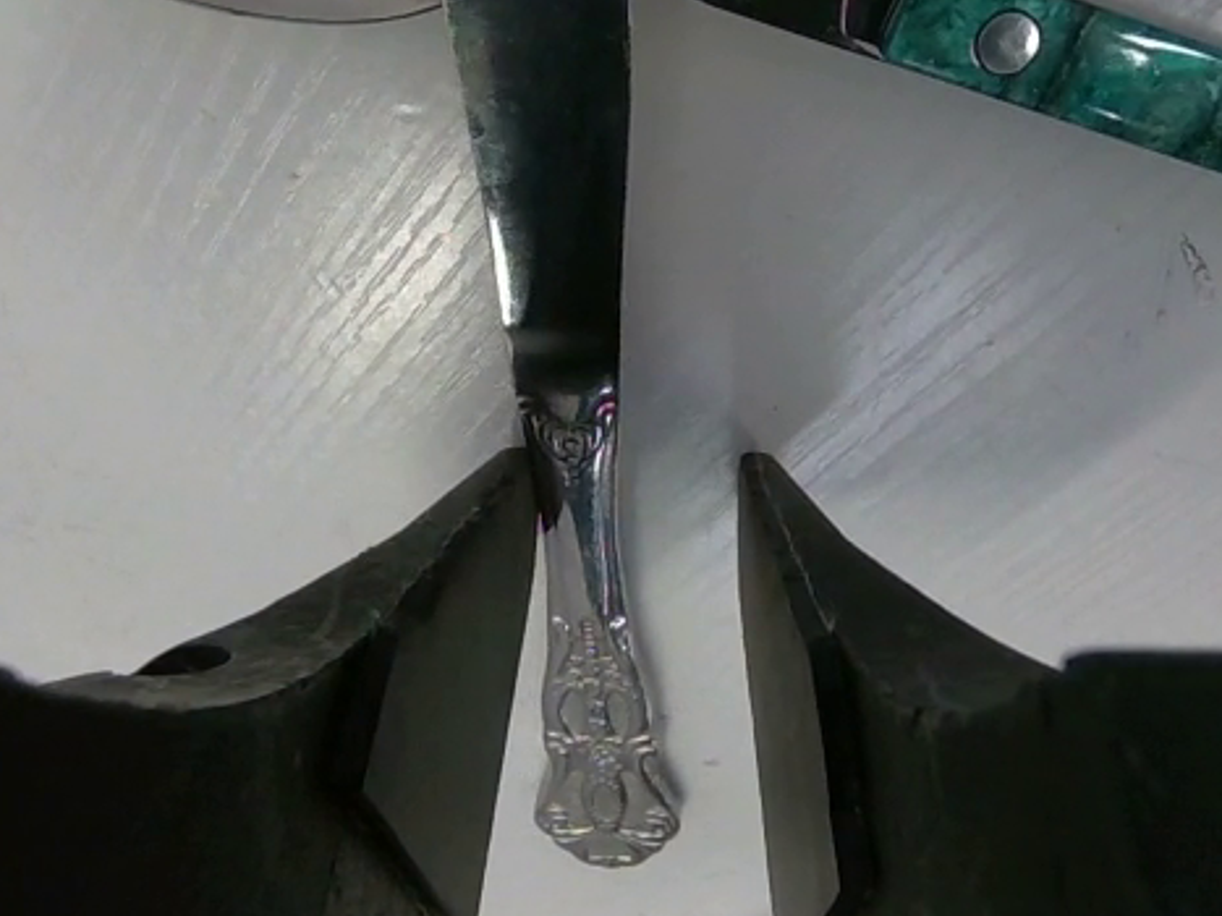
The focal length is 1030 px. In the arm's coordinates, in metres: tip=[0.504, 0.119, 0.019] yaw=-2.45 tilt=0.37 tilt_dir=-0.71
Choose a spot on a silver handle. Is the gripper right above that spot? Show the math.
Silver handle: pixel (608, 804)
Going straight down, the gripper lands at: (634, 477)
Offset right in the image ≈ -0.005 m
Offset up in the image ≈ -0.071 m
Image right, in the arm's axes = (cos(yaw), sin(yaw)) = (cos(-2.45), sin(-2.45)) = (-0.770, -0.638)
Image up, in the arm's axes = (-sin(yaw), cos(yaw)) = (0.638, -0.770)
Move = offset right × image right + offset up × image up = -0.005 × (-0.770, -0.638) + (-0.071) × (0.638, -0.770) = (-0.041, 0.058) m
Goal = tip + move = (0.504, 0.119) + (-0.041, 0.058) = (0.463, 0.177) m
Length of the move = √((-0.041)² + 0.058²) = 0.071 m
Lined up (within 0.02 m)? 0.071 ≥ 0.02, so no
